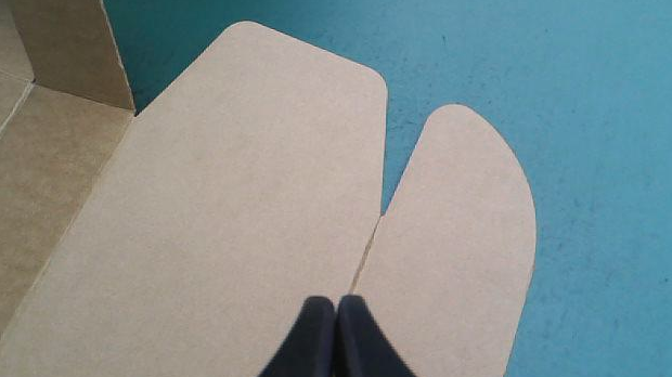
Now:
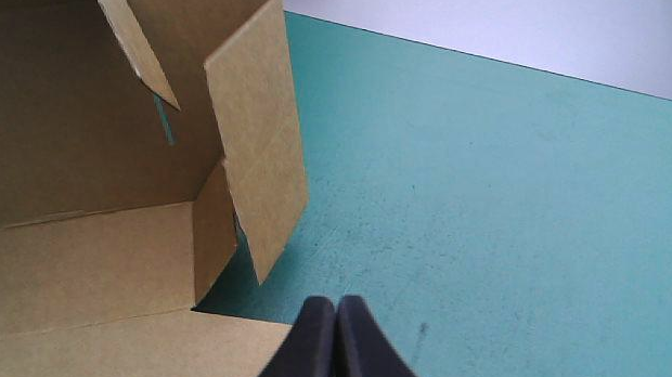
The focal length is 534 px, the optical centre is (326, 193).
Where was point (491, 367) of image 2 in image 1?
[540, 269]
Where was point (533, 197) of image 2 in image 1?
[607, 43]
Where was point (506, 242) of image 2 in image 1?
[567, 106]
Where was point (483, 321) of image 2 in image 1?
[533, 211]
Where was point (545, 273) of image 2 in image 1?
[618, 145]
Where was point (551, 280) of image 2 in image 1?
[625, 153]
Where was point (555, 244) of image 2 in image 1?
[633, 105]
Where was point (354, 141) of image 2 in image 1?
out of view
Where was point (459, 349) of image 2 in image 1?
[499, 247]
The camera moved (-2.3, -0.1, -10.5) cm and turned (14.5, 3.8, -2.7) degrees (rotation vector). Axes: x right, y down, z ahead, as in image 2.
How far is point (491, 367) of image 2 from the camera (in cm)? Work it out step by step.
Same point in image 1: (540, 269)
Lens distortion: small
Without the rotation = (540, 269) rotated by (-14.5, -3.8, 2.7) degrees = (507, 421)
Parallax in y = 421 − 367 = 54 px
Pixels from centre = 421 − 193 = 228 px
Depth = (focal length × move down − pixels from centre × move ahead) ÷ parallax = (534 × (-0.1) − 228 × (-10.5)) ÷ 54 = (-53.4 − (-2394)) ÷ 54 = 2340.6 ÷ 54 = 43.3 cm
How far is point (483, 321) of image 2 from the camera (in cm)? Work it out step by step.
Same point in image 1: (533, 211)
Lens distortion: small
Without the rotation = (533, 211) rotated by (-14.5, -3.8, 2.7) degrees = (497, 358)
Parallax in y = 358 − 321 = 37 px
Pixels from centre = 358 − 193 = 165 px
Depth = (focal length × move down − pixels from centre × move ahead) ÷ parallax = (534 × (-0.1) − 165 × (-10.5)) ÷ 37 = (-53.4 − (-1732.5)) ÷ 37 = 1679.1 ÷ 37 = 45.4 cm
